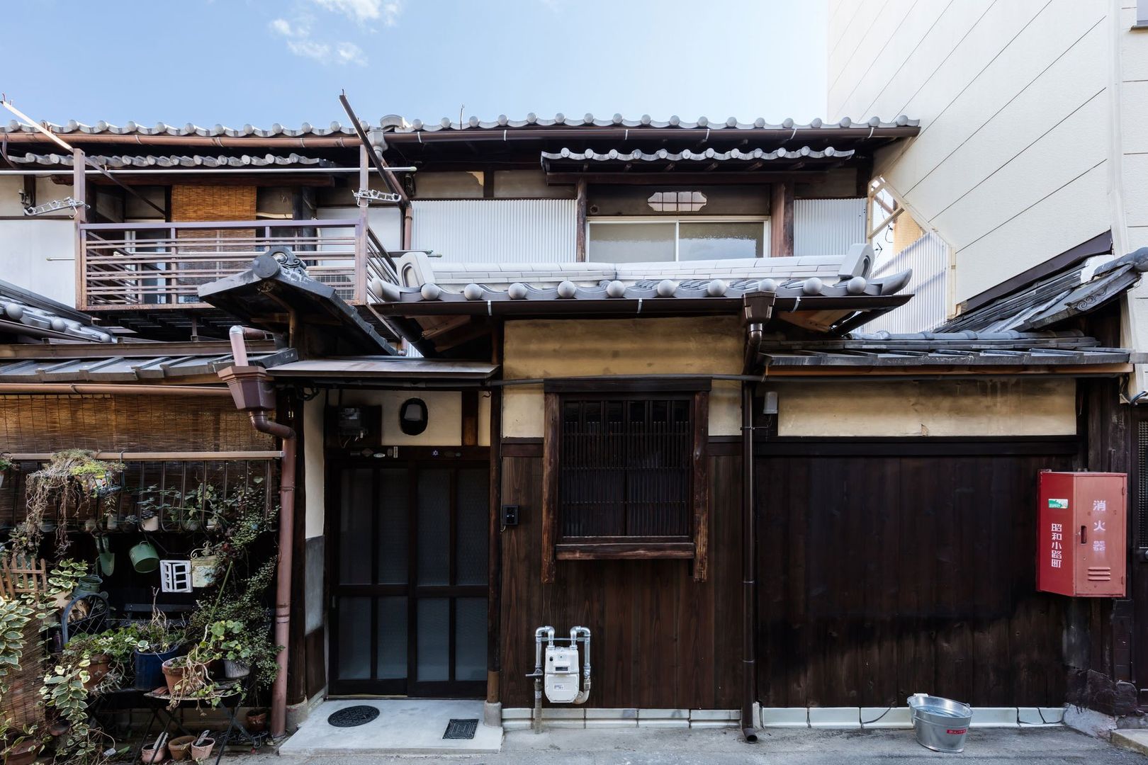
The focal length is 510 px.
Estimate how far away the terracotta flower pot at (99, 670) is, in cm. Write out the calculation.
Edges: (100, 654), (94, 690)
Physical size ≈ 33.1 cm
Size in pixels = √((100 − 94)² + (690 − 654)²) = 36 px
Distance = focal length × physical size / size in pixels = 510 × 33.1 / 36 = 468.9 cm
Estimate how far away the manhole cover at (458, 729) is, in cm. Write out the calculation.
Edges: (445, 729), (476, 729)
Physical size ≈ 32.8 cm
Size in pixels = 476 − 445 = 31 px
Distance = focal length × physical size / size in pixels = 510 × 32.8 / 31 = 539.6 cm
